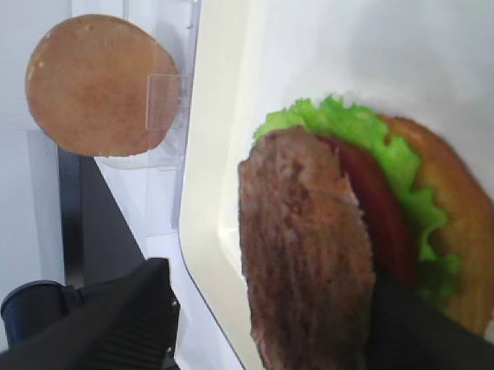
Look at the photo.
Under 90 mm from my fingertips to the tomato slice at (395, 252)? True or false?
true
